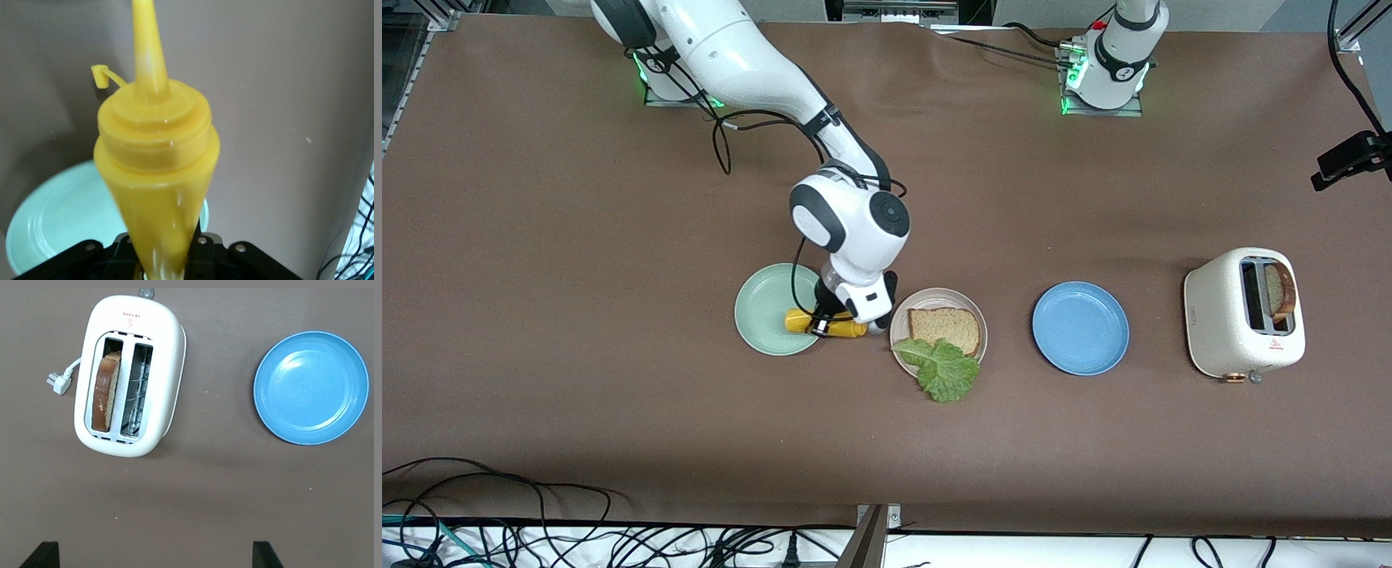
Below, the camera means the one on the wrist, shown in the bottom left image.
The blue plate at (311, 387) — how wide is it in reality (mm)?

200

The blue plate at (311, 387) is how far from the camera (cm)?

58.6

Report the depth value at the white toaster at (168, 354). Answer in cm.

44.4

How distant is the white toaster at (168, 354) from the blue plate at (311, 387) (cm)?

29.2

